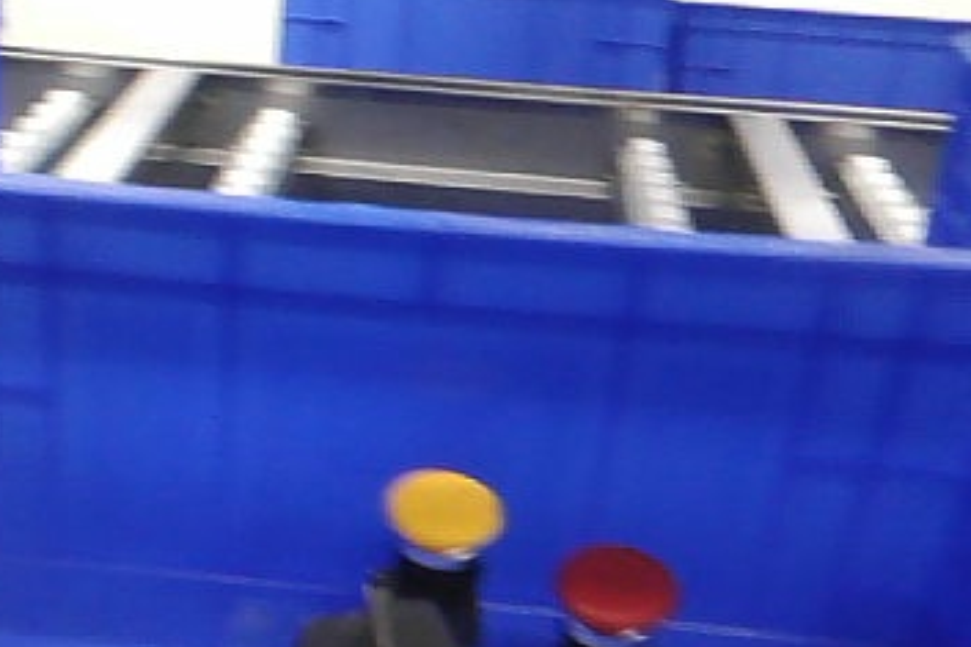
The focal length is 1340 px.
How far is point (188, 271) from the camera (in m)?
0.44
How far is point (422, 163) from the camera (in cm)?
98.1
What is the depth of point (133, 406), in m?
0.46
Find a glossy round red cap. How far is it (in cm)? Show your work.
Location: (614, 590)
Endpoints: (559, 589), (678, 589)
Span in pixels = 678 - 559 = 119 px
Real span ~ 3.5 cm
Depth = focal length * real span / span in pixels = 1340 * 3.5 / 119 = 39.4 cm
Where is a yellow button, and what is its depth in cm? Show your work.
Location: (444, 510)
Endpoints: (386, 510), (502, 510)
Span in pixels = 502 - 386 = 116 px
Real span ~ 3.6 cm
Depth = focal length * real span / span in pixels = 1340 * 3.6 / 116 = 41.6 cm
